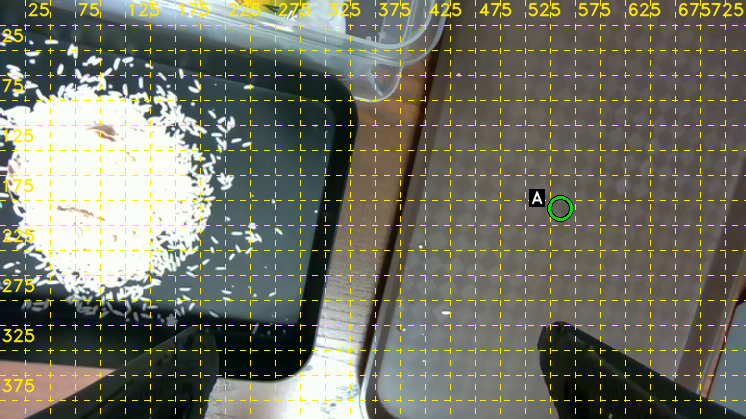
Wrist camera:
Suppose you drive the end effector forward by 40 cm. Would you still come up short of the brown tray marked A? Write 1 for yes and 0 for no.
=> 0
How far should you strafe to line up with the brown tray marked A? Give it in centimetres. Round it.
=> Right 14 cm.
